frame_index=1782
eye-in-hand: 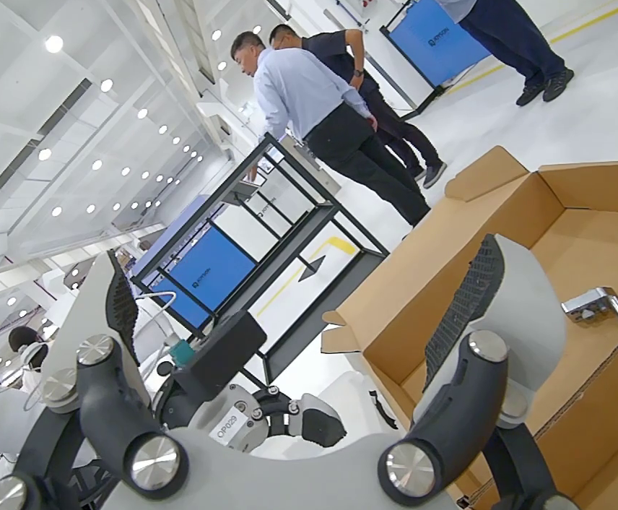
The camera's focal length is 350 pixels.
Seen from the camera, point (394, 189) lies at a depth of 2.11 metres.
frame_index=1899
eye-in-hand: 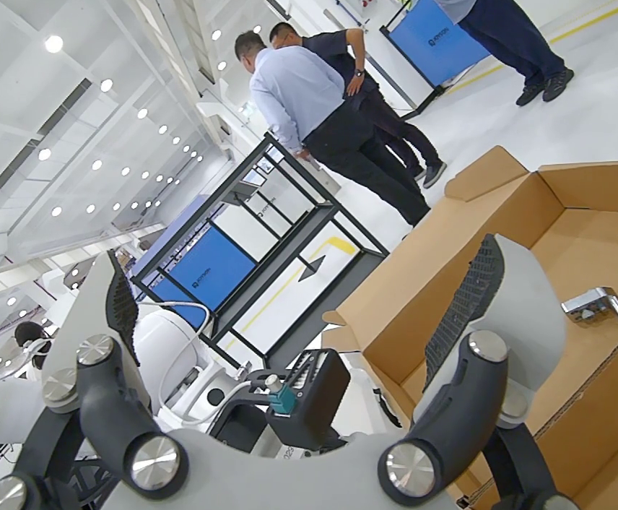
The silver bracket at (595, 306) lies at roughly 0.31 metres from the camera.
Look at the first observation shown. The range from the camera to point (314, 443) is 0.32 metres.
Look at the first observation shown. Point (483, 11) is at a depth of 1.92 metres.
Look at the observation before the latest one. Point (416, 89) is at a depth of 4.32 metres.
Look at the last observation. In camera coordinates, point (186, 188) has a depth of 5.70 metres.
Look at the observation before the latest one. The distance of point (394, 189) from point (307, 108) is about 0.71 metres.
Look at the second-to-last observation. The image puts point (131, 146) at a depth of 5.69 metres.
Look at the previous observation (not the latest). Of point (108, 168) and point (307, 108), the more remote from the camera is point (108, 168).
